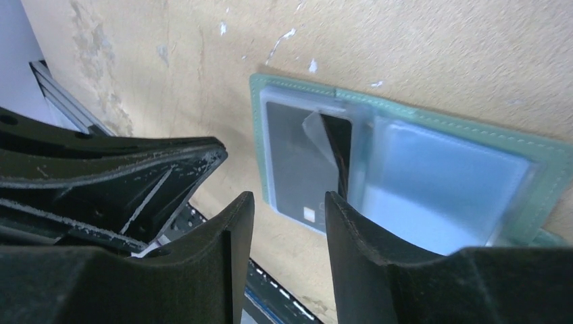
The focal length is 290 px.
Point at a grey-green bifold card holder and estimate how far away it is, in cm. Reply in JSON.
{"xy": [458, 181], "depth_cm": 12.6}
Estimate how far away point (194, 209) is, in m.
0.353
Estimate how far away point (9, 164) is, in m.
0.131
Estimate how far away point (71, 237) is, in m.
0.158
